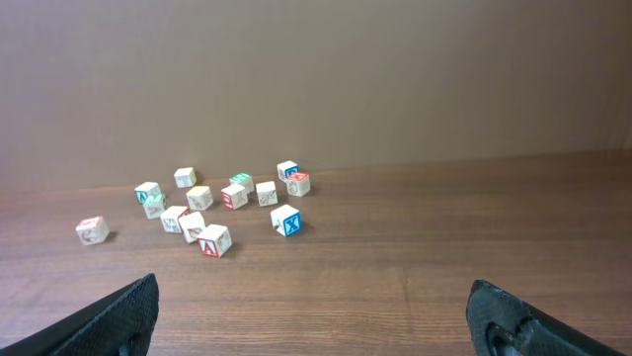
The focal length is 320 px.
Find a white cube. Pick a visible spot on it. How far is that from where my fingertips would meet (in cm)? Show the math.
Where the fingertips would meet: at (312, 295), depth ≈ 9.5 cm
White cube: at (93, 230), depth ≈ 48.4 cm
Ahead = object depth − fingertip depth = 48.4 − 9.5 = 38.9 cm
Right of the fingertips ≈ -33.5 cm
Down from the fingertips ≈ 4.6 cm
Straight-line distance = √(ahead² + right² + down²) = √(38.9² + (-33.5)² + 4.6²) = 51.5 cm
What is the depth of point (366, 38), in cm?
53.6
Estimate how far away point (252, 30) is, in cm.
54.3
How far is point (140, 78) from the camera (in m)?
0.59
